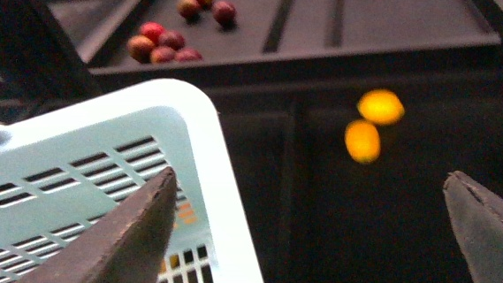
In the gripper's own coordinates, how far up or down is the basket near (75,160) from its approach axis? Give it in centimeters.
Shift 7.8 cm down.
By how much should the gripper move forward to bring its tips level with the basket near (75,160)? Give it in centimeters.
The basket: 10.4 cm.
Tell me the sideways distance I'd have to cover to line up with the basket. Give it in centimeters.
14.5 cm left, more or less.
